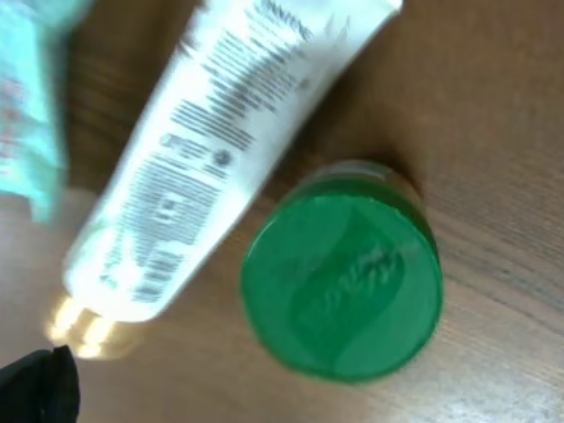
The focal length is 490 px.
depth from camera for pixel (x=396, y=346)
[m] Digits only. 0.161
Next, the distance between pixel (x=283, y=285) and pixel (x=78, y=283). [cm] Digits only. 10.6
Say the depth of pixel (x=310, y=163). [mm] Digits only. 239
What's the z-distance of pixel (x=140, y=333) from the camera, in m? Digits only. 0.277
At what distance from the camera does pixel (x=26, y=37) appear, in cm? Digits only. 21.4
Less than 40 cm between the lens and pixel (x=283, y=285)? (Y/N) Y.
